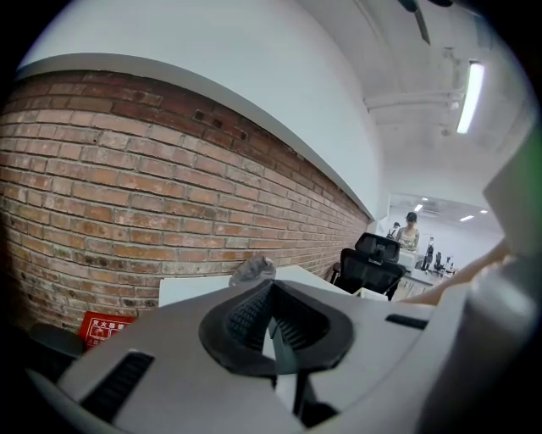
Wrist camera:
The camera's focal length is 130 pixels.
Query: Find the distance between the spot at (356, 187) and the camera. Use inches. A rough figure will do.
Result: About 42 inches.
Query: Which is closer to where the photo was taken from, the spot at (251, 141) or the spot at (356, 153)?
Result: The spot at (251, 141) is closest.
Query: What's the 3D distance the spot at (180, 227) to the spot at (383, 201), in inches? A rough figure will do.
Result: Best guess: 136 inches.
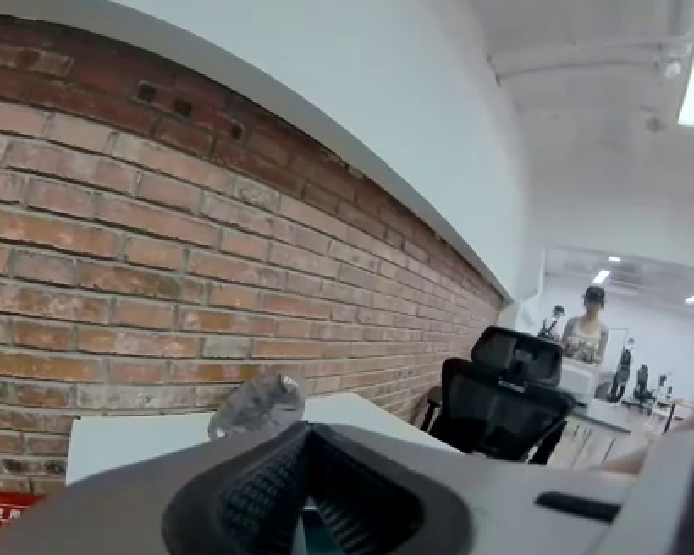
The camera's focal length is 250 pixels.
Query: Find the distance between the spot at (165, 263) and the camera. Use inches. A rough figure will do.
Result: About 16 inches.
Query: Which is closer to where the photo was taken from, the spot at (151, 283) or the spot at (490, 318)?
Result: The spot at (151, 283) is closest.
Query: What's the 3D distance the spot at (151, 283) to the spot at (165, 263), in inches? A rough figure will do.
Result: Best guess: 2 inches.
